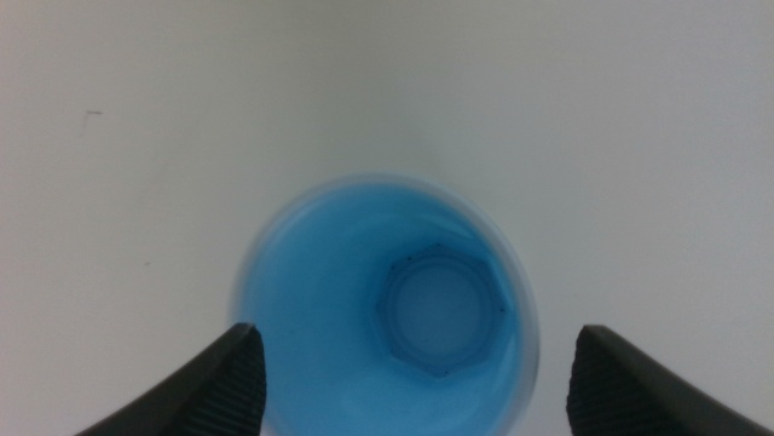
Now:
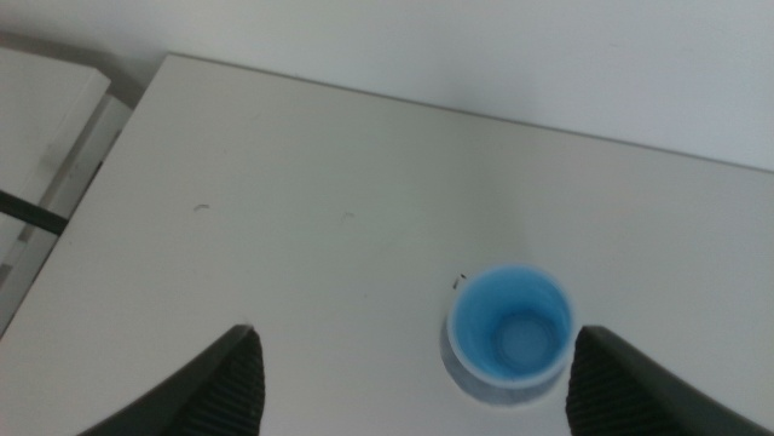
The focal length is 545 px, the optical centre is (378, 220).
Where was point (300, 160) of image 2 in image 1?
[5, 34]
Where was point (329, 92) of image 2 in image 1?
out of view
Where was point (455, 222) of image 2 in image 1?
[284, 97]
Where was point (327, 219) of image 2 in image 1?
[61, 134]
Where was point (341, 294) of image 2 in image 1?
[105, 270]
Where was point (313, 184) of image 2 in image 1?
[31, 73]
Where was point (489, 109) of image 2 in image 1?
out of view
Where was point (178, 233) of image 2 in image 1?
out of view
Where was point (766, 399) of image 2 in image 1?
out of view
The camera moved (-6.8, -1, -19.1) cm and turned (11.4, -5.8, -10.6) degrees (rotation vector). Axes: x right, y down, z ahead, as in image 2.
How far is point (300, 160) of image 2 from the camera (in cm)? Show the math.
Same point in image 1: (5, 34)
Lens distortion: small
Corrected for the turn = (5, 34) rotated by (-11.4, 5.8, 10.6) degrees = (124, 103)
Parallax in x = 124 − 300 = -176 px
Pixels from centre = 124 − 378 = -254 px
Depth = (focal length × move right − pixels from centre × move ahead) / parallax = (545 × (-6.8) − (-254) × (-19.1)) / (-176) = (-3706 − 4851.4) / (-176) = -8557.4 / (-176) = 48.6 cm
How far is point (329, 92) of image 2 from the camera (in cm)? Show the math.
Same point in image 1: out of view, so can't triangulate
Estimated depth ≈ 50.5 cm
